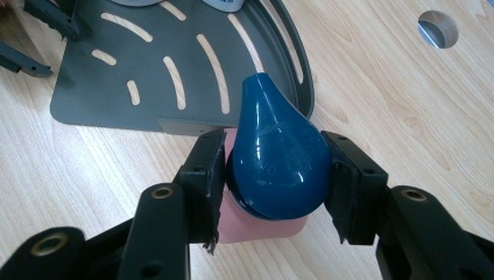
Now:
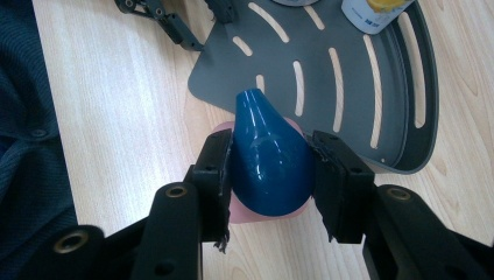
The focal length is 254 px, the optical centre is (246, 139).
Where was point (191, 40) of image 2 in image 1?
[30, 64]
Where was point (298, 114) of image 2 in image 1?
[182, 108]
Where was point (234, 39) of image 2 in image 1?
[93, 52]
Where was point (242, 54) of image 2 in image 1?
[106, 65]
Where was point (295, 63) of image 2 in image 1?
[165, 59]
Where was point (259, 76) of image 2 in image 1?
[130, 82]
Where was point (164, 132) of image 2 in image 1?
[35, 171]
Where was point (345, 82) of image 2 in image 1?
[222, 63]
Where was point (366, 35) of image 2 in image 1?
[230, 14]
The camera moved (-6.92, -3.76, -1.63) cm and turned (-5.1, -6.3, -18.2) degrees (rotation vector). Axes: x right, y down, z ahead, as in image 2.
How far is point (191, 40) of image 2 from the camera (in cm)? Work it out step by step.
Match in image 1: (30, 64)
Lens distortion: small
Corrected for the turn = (30, 64) rotated by (5.1, 6.3, 18.2) degrees = (102, -12)
Disparity in x = 102 - 191 = -89 px
Pixels from centre = 102 - 246 = -144 px
Depth = (focal length × move right - pixels from centre × move ahead) / disparity = (254 × (-6.92) - (-144) × (-1.63)) / (-89) = (-1757.68 - 234.72) / (-89) = -1992.4 / (-89) = 22.4 cm
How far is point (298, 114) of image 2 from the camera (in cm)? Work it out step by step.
Match in image 1: (182, 108)
Lens distortion: small
Corrected for the turn = (182, 108) rotated by (5.1, 6.3, 18.2) degrees = (226, 72)
Disparity in x = 226 - 298 = -72 px
Pixels from centre = 226 - 246 = -20 px
Depth = (focal length × move right - pixels from centre × move ahead) / disparity = (254 × (-6.92) - (-20) × (-1.63)) / (-72) = (-1757.68 - 32.6) / (-72) = -1790.28 / (-72) = 24.9 cm
